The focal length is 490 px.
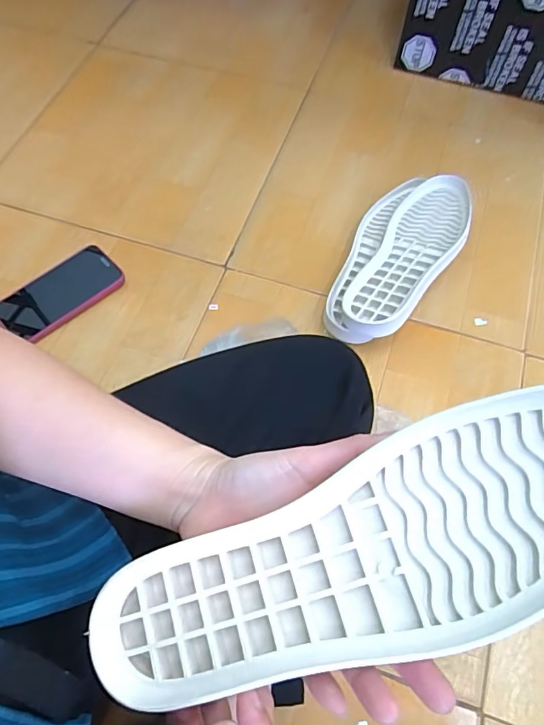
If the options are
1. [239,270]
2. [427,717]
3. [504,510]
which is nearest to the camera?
[504,510]

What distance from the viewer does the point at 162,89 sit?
833 mm

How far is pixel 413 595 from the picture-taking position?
0.755 feet

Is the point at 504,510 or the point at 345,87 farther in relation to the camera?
the point at 345,87

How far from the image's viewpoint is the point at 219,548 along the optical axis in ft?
0.845

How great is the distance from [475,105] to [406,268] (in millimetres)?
400

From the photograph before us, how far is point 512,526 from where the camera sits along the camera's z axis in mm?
230

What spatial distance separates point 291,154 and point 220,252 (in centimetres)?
21.8

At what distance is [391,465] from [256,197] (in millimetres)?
559

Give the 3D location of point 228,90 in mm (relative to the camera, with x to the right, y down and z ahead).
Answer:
(-75, -456, 846)

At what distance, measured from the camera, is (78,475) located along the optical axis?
285mm

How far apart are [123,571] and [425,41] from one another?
2.939ft

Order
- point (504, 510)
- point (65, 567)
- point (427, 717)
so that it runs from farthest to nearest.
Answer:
point (427, 717), point (65, 567), point (504, 510)

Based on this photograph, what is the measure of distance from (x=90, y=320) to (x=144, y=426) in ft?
1.189

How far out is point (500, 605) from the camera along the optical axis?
8.57 inches

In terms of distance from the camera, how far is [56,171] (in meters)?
0.739

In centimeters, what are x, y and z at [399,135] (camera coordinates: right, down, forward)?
(20.0, -35.7, 80.1)

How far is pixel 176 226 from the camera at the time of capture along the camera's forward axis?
2.254 feet

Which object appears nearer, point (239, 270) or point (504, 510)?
point (504, 510)

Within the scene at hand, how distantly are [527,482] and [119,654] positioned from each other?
0.231 m

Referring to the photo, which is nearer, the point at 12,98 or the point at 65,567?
the point at 65,567

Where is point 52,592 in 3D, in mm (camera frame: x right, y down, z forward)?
(-148, 155, 314)

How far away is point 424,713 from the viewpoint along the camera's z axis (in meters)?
0.423
